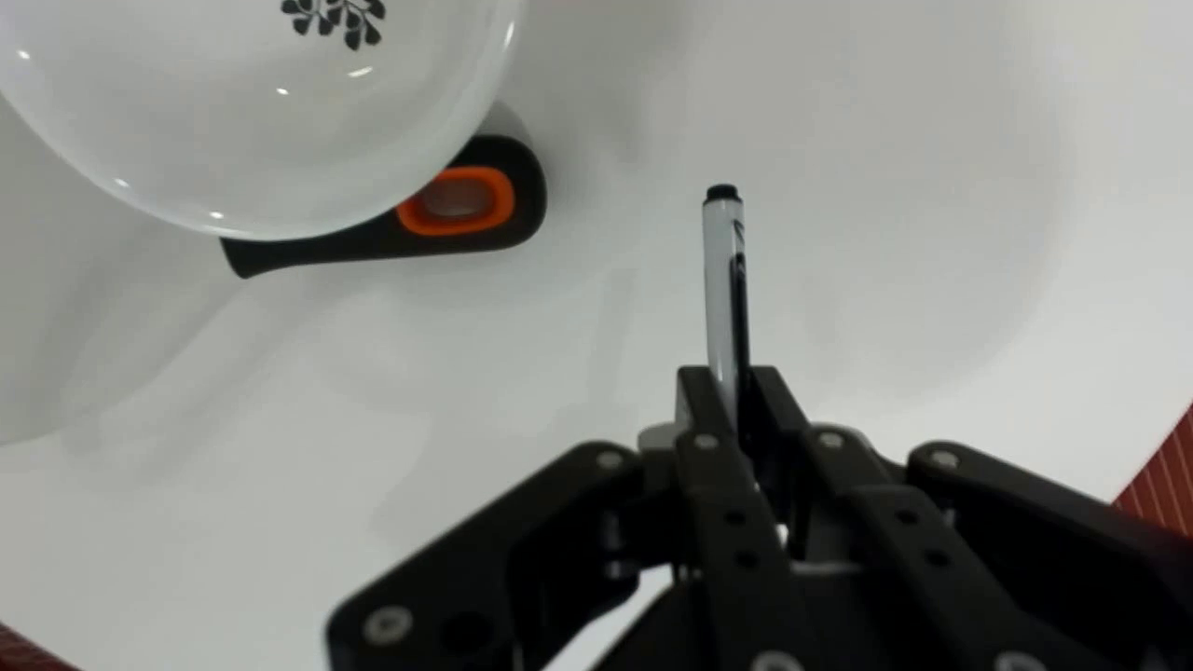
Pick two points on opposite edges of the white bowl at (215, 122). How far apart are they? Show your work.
True span ~ 11.1 cm
Opposite edges: (23, 120), (483, 120)
Span in pixels = 483 - 23 = 460 px
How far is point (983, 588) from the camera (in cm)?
8.2
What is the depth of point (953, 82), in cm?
21.8
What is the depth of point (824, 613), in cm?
8.7
